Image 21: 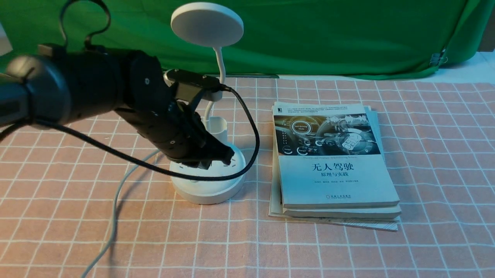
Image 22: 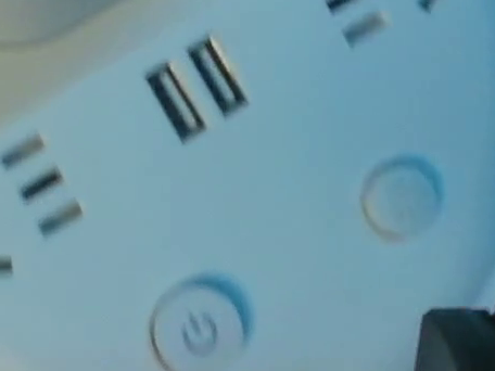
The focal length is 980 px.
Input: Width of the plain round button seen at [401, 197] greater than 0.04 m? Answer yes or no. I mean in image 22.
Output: no
